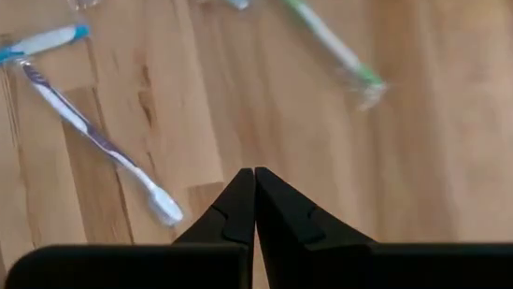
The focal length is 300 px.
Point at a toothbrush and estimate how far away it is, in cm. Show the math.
Location: (163, 205)
Edge pixels: (23, 60), (178, 221)
Size in the image = sqrt((178 - 23)^2 + (221 - 60)^2) = 223 px
Physical size: about 19.4 cm
Distance from the camera = focal length * physical size / size in the image = 300 * 19.4 / 223 = 26.1 cm
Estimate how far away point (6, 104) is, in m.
0.268
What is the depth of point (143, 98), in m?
0.249
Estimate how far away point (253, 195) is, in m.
0.081
